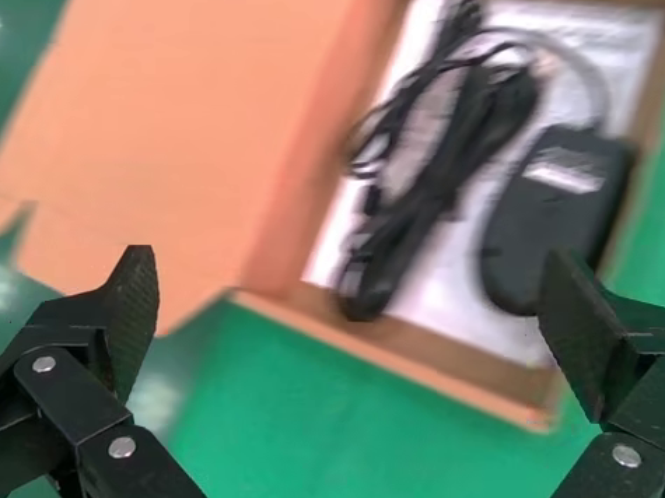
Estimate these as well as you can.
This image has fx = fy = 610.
Report the depth value at the spot at [415, 255].
345 mm
Give me the range from the camera to the spot at [168, 437].
389 mm
Depth-wise, the spot at [177, 281] or the spot at [83, 383]: which comes first?
The spot at [83, 383]
